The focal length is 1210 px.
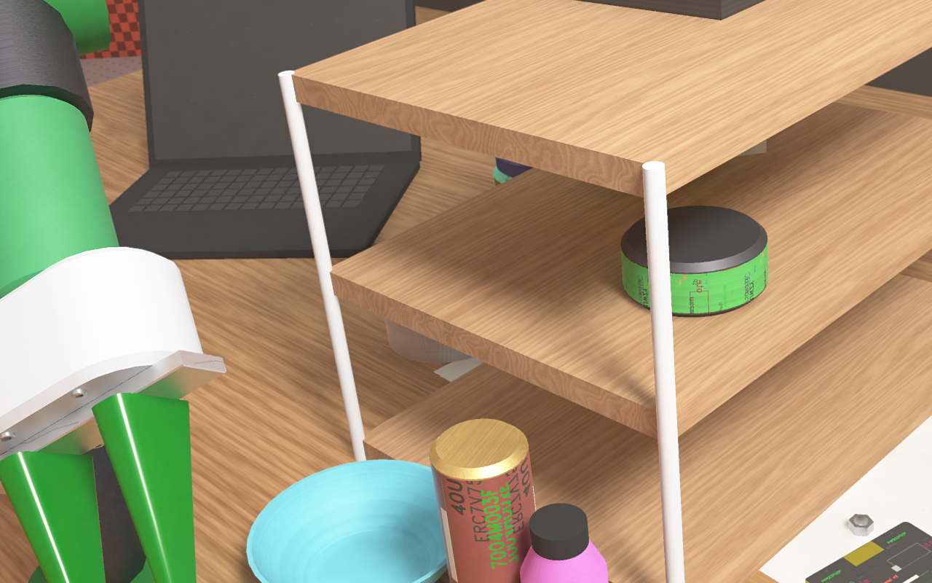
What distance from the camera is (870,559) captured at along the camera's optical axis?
72.1 cm

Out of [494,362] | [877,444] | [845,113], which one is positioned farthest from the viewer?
[845,113]

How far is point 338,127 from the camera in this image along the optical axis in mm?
1373

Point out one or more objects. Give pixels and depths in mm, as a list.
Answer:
- nut (864, 526): 738 mm

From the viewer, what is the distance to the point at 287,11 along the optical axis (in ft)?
4.492

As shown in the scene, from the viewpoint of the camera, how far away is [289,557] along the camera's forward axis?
768mm

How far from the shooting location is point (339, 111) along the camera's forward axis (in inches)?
28.27

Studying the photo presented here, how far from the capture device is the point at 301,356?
1.020 m

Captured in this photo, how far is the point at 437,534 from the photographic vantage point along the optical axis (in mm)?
771

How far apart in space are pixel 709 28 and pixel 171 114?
2.804 feet

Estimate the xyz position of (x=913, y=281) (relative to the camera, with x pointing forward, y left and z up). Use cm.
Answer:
(97.2, -35.8, 0.8)

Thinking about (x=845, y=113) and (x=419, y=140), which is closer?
(x=845, y=113)

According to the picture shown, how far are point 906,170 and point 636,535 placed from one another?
319 millimetres

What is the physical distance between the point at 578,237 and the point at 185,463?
44.5cm

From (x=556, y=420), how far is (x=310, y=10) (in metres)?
0.690

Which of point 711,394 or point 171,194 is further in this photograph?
point 171,194

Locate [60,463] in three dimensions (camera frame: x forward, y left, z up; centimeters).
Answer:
(41.7, 14.0, -5.9)

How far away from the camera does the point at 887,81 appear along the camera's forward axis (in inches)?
55.14
